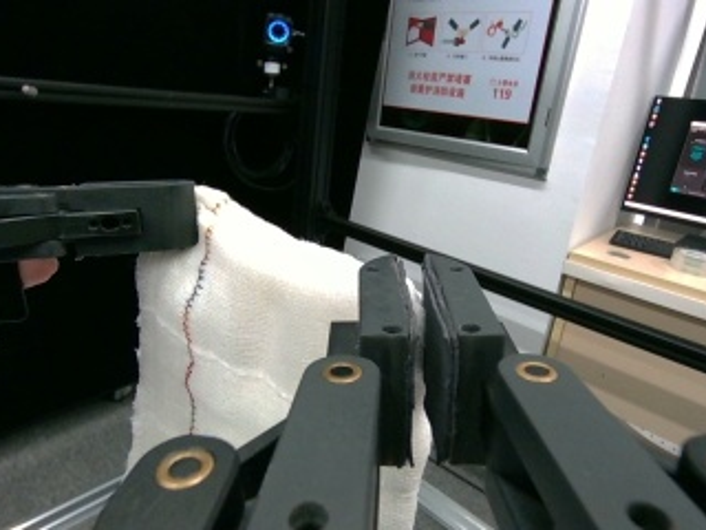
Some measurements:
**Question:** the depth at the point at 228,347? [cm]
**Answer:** 17.1 cm

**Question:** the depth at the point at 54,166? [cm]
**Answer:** 111.2 cm

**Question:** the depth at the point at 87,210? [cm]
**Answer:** 16.3 cm

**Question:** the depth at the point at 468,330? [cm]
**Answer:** 8.1 cm

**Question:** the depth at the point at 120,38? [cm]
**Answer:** 109.8 cm

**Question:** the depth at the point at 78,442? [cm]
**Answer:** 149.3 cm

